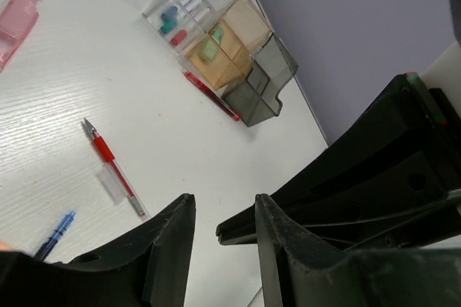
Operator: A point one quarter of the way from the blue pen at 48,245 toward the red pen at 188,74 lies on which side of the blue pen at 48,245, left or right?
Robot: Right.
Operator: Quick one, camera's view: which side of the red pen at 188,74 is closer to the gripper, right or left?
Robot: Right.
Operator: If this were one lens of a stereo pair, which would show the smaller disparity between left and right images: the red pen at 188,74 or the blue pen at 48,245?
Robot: The red pen.
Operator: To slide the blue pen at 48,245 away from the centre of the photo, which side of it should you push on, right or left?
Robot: Right.
